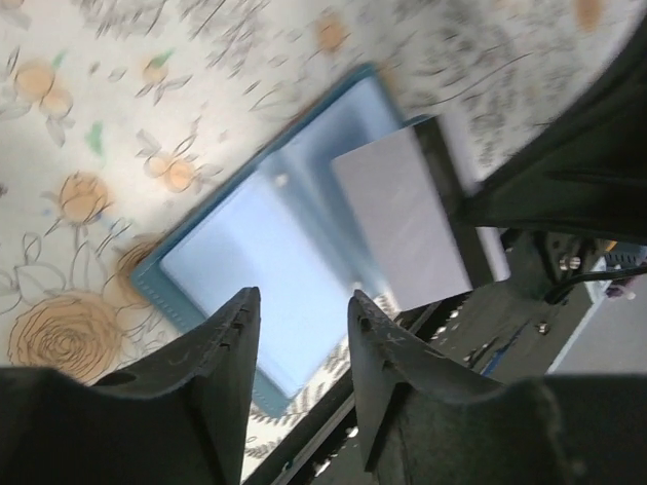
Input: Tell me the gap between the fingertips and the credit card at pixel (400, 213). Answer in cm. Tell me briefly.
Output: Something like 6.8 cm.
